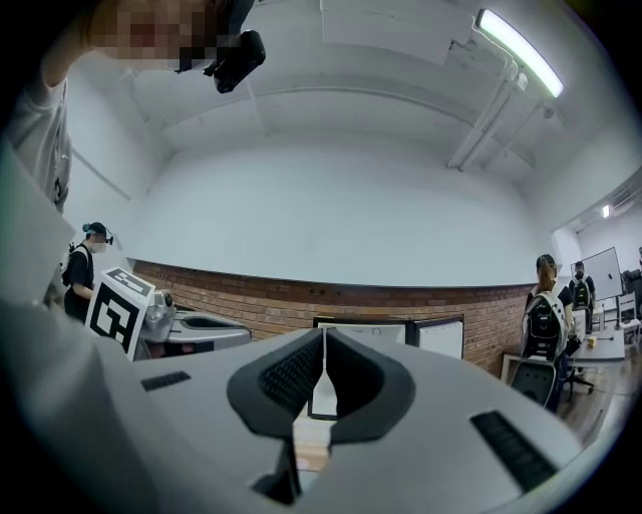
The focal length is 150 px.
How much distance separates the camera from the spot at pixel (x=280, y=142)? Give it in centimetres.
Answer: around 134.9 cm
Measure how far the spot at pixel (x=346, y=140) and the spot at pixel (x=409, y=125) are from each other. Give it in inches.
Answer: around 30.3 in
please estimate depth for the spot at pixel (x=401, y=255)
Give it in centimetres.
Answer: around 96.7 cm
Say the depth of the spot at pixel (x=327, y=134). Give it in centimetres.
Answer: around 137.8 cm
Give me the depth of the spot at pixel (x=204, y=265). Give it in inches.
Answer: around 37.7 in
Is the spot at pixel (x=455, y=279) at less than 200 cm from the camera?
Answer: yep
